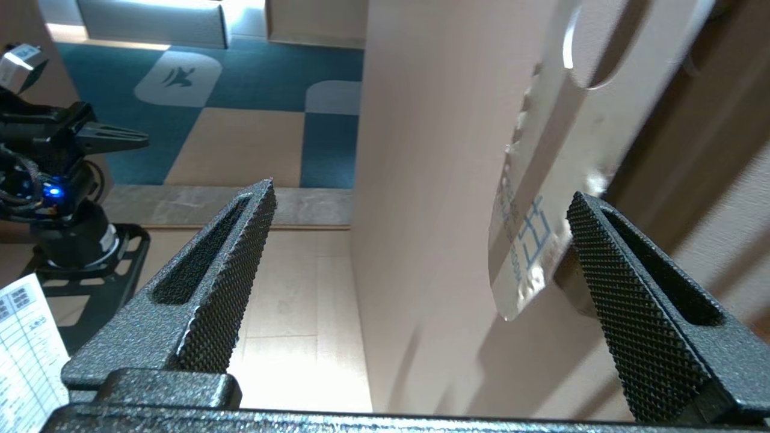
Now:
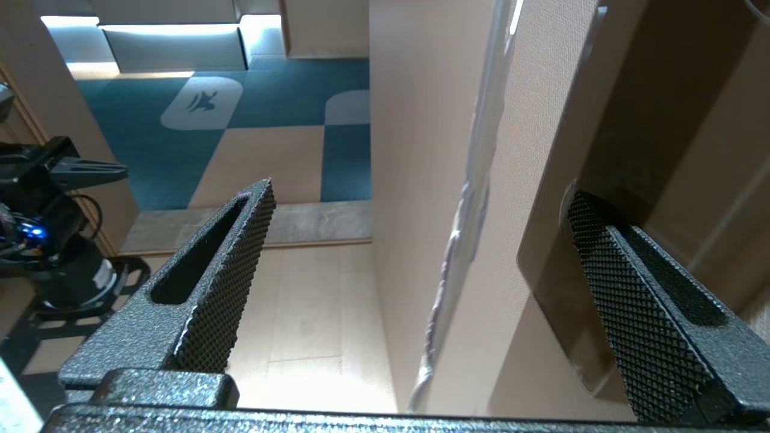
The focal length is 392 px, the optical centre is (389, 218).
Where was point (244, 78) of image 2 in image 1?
[223, 57]
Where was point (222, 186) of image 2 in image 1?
[200, 165]
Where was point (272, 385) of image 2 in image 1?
[249, 359]
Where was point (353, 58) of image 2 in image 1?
[335, 48]
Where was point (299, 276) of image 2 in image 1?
[277, 258]
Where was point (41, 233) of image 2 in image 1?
[58, 193]
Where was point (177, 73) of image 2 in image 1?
[152, 44]
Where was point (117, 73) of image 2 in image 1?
[85, 38]
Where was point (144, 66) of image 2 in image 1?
[116, 34]
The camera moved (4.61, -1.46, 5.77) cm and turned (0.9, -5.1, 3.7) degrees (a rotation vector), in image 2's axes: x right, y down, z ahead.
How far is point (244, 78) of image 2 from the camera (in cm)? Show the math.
In image 1: (223, 57)
Lens distortion: small
Without the rotation = (223, 57) rotated by (-0.9, 5.1, -3.7) degrees = (254, 79)
Parallax in x = 254 - 244 = 10 px
Pixels from centre = 254 - 389 = -135 px
Depth = (focal length * move right - pixels from centre * move ahead) / parallax = (392 * 4.61 - (-135) * 5.77) / 10 = (1807.12 - (-778.95)) / 10 = 2586.07 / 10 = 258.6 cm
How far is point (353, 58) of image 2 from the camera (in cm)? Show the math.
In image 1: (335, 48)
Lens distortion: small
Without the rotation = (335, 48) rotated by (-0.9, 5.1, -3.7) degrees = (360, 59)
Parallax in x = 360 - 353 = 7 px, too small to triangulate
Depth: about 275.6 cm
